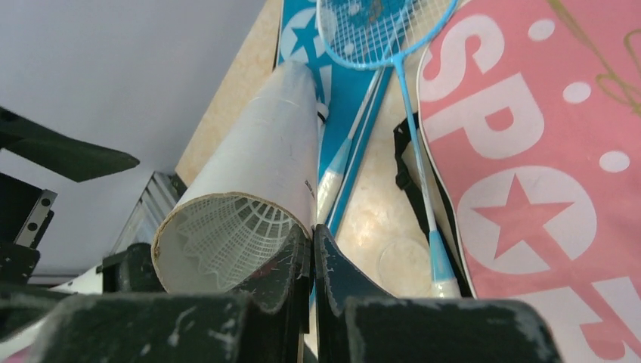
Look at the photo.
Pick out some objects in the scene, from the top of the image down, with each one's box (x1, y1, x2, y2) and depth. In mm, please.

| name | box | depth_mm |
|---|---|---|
| blue badminton racket | [317, 0, 460, 297] | 439 |
| pink racket bag | [418, 0, 641, 363] | 294 |

